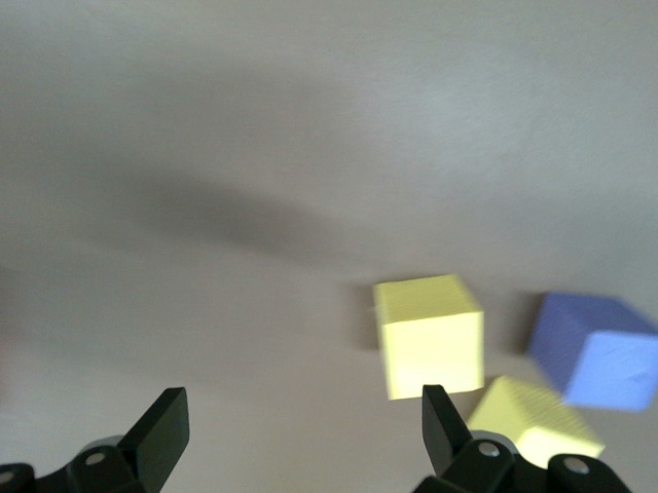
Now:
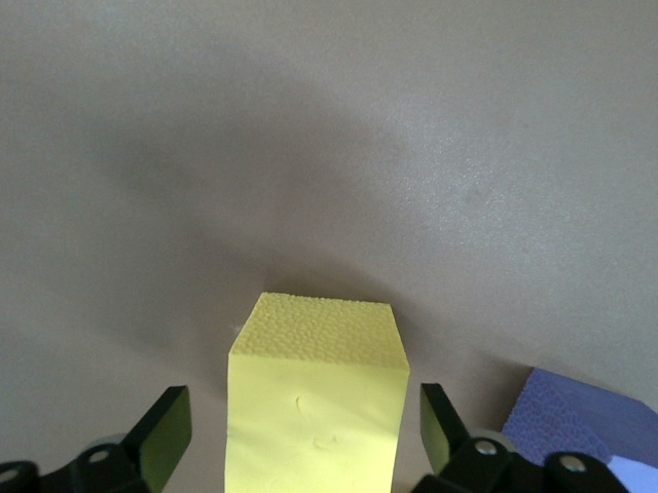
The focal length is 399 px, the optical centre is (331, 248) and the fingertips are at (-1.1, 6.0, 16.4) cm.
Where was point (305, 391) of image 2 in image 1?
[432, 337]
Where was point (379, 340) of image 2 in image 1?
[459, 300]
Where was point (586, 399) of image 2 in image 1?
[580, 304]
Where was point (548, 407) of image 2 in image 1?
[558, 314]
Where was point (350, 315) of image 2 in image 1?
[435, 288]
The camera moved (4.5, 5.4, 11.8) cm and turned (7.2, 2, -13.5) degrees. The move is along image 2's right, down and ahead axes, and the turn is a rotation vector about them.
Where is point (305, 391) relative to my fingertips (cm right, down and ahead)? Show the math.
In image 1: (432, 337)
Lens distortion: small
Corrected for the turn = (432, 337) rotated by (-7.2, -2, 13.5) degrees = (391, 411)
Shift in x = 391 - 305 = 86 px
Pixels from centre = 391 - 331 = 60 px
Depth = (focal length × move right - pixels from centre × move ahead) / shift = (399 × 4.5 - 60 × 11.8) / 86 = (1795.5 - 708) / 86 = 1087.5 / 86 = 12.6 cm
Right of the camera = (x - centre x) × depth / focal length = (305 - 331) × 12.6 / 399 = -0.8 cm
Down from the camera = (y - centre y) × depth / focal length = (391 - 248) × 12.6 / 399 = 4.5 cm
From the fingertips = (right, down, depth) - fingertips = (-0.8, 4.5, 12.6) - (-1.1, 6.0, 16.4) = (0.3, -1.5, -3.8) cm
Between the fingers? maybe
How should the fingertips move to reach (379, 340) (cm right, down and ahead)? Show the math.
In image 1: (459, 300)
Lens distortion: small
Corrected for the turn = (459, 300) rotated by (-7.2, -2, 13.5) degrees = (426, 379)
Shift in x = 426 - 379 = 47 px
Pixels from centre = 426 - 331 = 95 px
Depth = (focal length × move right - pixels from centre × move ahead) / shift = (399 × 4.5 - 95 × 11.8) / 47 = (1795.5 - 1121) / 47 = 674.5 / 47 = 14.4 cm
Right of the camera = (x - centre x) × depth / focal length = (379 - 331) × 14.4 / 399 = 1.7 cm
Down from the camera = (y - centre y) × depth / focal length = (340 - 248) × 14.4 / 399 = 3.3 cm
From the fingertips = (right, down, depth) - fingertips = (1.7, 3.3, 14.4) - (-1.1, 6.0, 16.4) = (2.8, -2.7, -2.0) cm
Between the fingers? no
